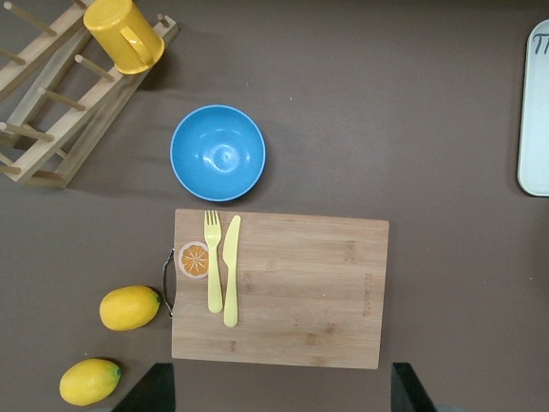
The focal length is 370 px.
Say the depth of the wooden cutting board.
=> Looks like 0.572 metres.
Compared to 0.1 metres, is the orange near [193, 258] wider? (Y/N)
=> N
